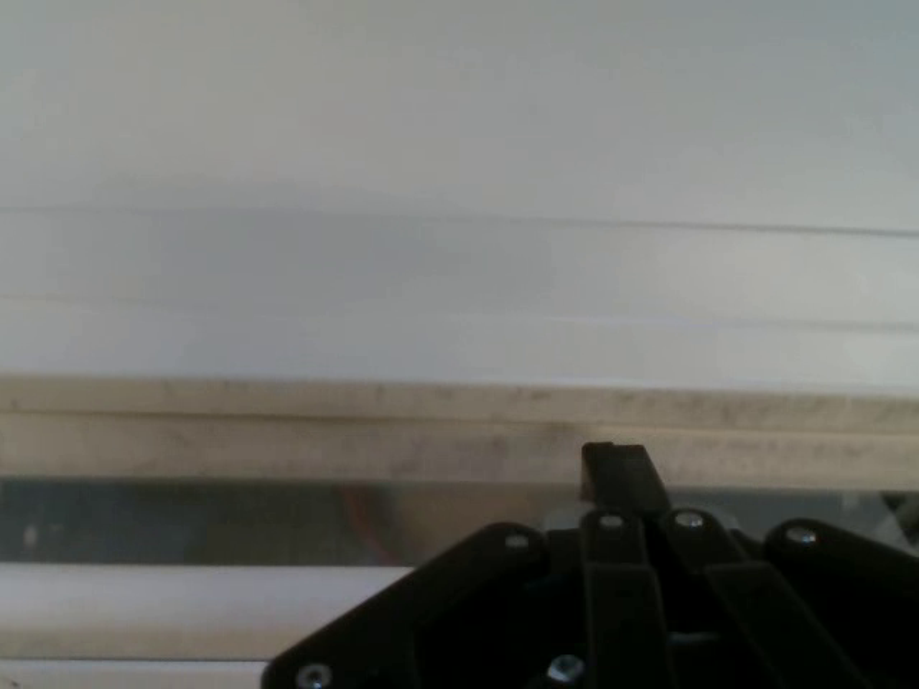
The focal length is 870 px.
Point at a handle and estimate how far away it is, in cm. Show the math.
Pixel: (158, 603)
Edges: (203, 658), (204, 565)
Span in pixels = sqrt((204 - 203)^2 + (658 - 565)^2) = 93 px
Real span: about 2.1 cm
Distance from the camera = focal length * real span / span in pixels = 870 * 2.1 / 93 = 19.6 cm
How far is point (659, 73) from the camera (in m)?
0.292
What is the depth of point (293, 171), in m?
0.258
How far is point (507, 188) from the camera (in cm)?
26.0
